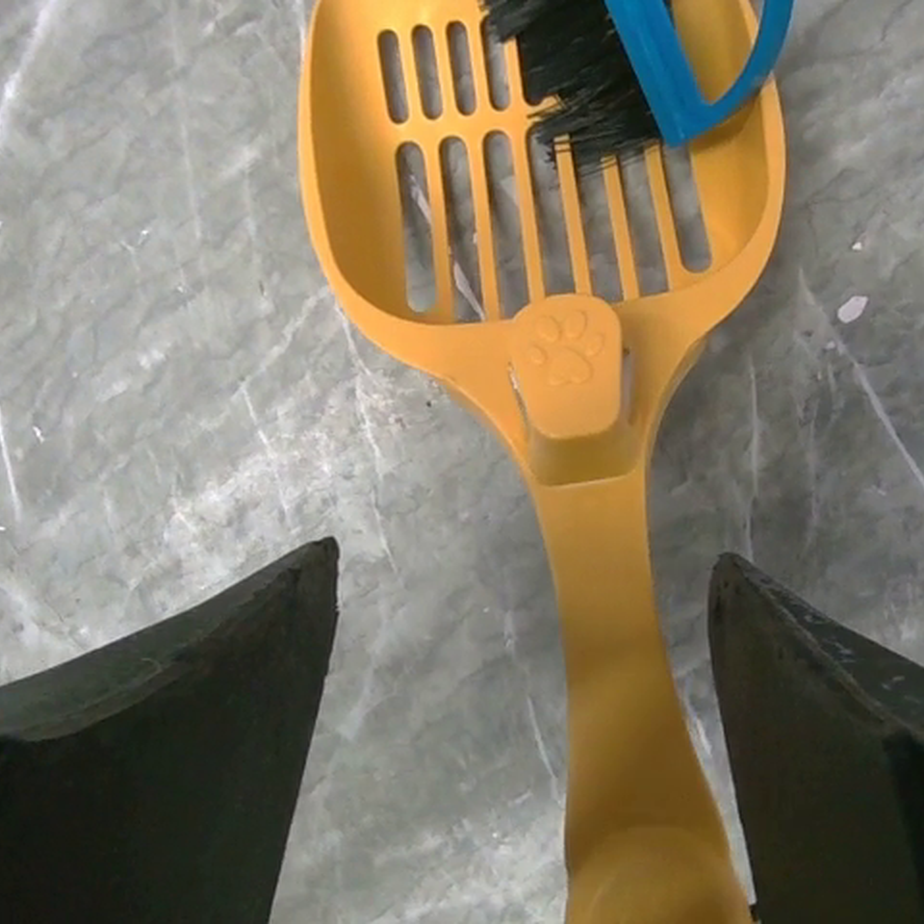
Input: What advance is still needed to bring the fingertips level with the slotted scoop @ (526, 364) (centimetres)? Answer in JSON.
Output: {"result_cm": 2.3}
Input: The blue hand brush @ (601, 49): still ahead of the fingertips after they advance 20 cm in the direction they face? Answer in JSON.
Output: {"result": false}
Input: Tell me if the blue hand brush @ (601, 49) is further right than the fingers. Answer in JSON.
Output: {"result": true}
